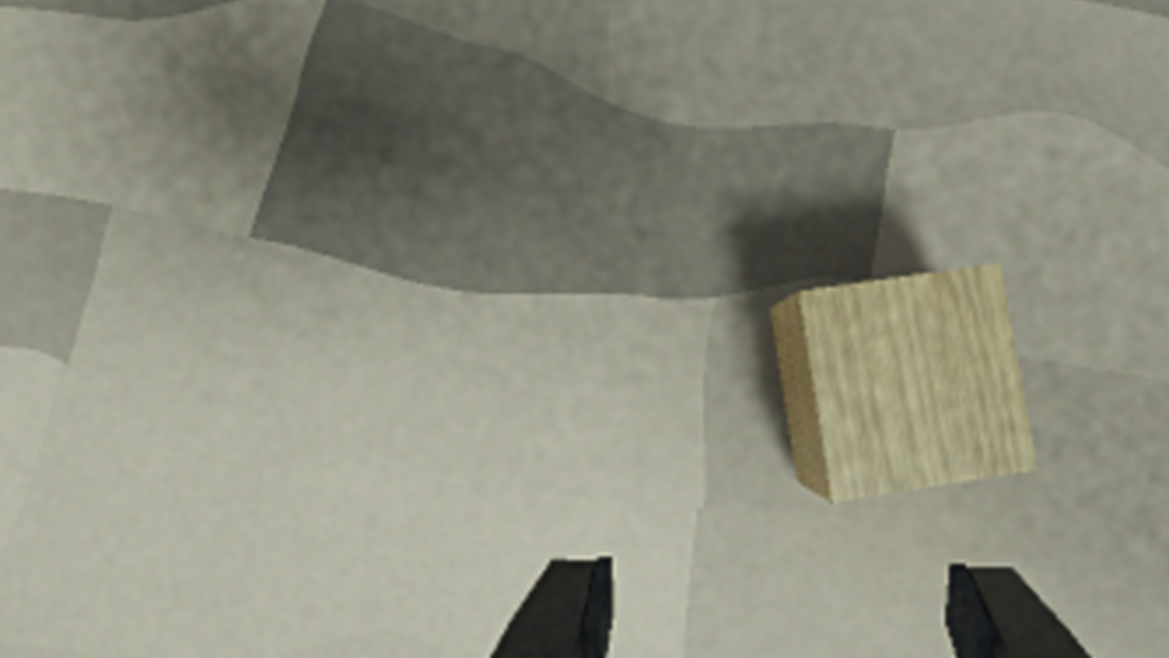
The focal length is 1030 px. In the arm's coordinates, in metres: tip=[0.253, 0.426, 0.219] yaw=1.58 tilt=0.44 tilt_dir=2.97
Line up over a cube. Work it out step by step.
Cube: pixel (901, 383)
Spot straight below the gripper: (701, 485)
Offset right in the picture ≈ 0.046 m
Offset up in the picture ≈ 0.031 m
Picture right, in the arm's axes = (cos(yaw), sin(yaw)) = (cos(1.58), sin(1.58)) = (-0.009, 1.000)
Picture up, in the arm's axes = (-sin(yaw), cos(yaw)) = (-1.000, -0.009)
Move = offset right × picture right + offset up × picture up = 0.046 × (-0.009, 1.000) + 0.031 × (-1.000, -0.009) = (-0.031, 0.046) m
New position = tip + move = (0.253, 0.426) + (-0.031, 0.046) = (0.222, 0.472) m
Distance to move = √((-0.031)² + 0.046²) = 0.055 m
Lined up to begin with (within 0.02 m)? 0.055 ≥ 0.02, so no
